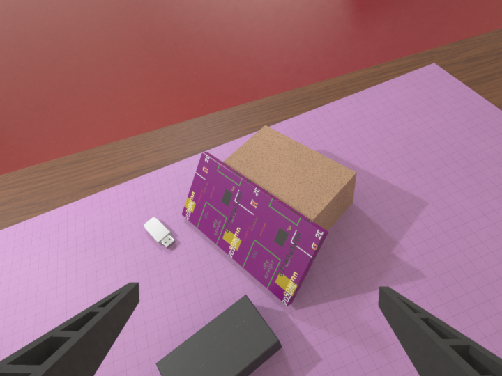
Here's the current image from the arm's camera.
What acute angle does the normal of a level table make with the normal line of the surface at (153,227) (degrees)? 0
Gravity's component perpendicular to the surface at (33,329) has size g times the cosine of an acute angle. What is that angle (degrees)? 0
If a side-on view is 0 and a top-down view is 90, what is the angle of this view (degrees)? 52
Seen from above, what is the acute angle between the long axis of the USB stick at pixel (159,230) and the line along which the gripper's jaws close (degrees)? 44
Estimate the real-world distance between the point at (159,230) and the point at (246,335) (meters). 0.17
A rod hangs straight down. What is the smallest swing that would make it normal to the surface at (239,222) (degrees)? 46
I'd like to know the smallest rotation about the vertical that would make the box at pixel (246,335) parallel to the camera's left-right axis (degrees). 35
